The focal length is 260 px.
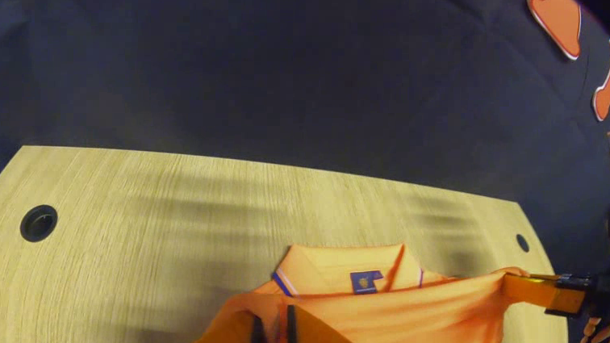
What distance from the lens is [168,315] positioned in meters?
0.172

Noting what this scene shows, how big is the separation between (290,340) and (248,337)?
0.020 meters

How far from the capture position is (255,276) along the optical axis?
9.09 inches

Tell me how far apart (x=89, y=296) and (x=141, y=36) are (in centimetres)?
29.5

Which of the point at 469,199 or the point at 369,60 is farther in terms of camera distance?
the point at 469,199

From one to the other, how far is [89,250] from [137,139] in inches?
6.71

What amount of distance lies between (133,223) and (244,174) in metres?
0.160

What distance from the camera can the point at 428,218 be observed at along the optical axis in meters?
0.368

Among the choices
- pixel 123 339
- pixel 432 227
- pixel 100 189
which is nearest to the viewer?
pixel 123 339

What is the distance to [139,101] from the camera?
0.793 ft

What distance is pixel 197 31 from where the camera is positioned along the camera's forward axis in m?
0.196

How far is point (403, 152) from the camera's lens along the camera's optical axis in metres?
0.345

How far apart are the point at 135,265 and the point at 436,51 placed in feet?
1.316

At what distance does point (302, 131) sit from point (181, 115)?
0.144m

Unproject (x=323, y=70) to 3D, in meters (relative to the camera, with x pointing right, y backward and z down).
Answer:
(0.020, -0.247, -0.118)

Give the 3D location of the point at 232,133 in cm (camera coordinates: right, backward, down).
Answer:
(-8.5, -30.0, -5.3)

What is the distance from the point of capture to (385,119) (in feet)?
0.971

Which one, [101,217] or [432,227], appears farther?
[432,227]

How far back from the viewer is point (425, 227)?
350mm

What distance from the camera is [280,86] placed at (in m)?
0.257

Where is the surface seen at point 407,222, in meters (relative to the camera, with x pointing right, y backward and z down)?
(0.150, -0.349, 0.079)

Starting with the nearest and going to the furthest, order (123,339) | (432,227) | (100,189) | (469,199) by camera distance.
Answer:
(123,339), (100,189), (432,227), (469,199)
